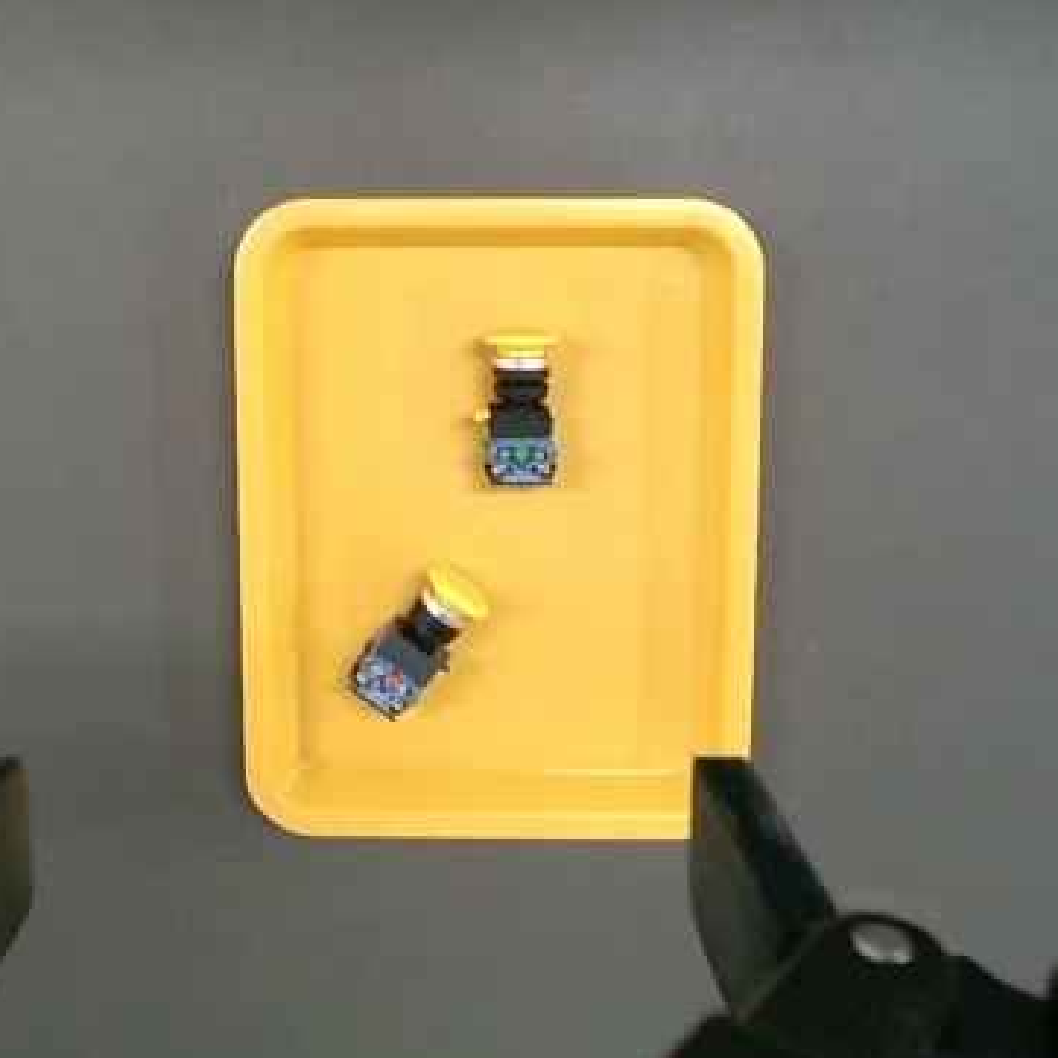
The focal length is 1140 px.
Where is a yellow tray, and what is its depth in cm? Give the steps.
Pixel: (609, 673)
Edge pixels: (498, 200), (498, 837)
Span in the image = 837 − 200 = 637 px
Actual span ≈ 33.3 cm
Depth = focal length × actual span / span in the image = 1140 × 33.3 / 637 = 59.6 cm
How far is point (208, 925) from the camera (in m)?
0.638
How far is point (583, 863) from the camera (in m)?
0.625
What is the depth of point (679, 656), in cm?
60.9
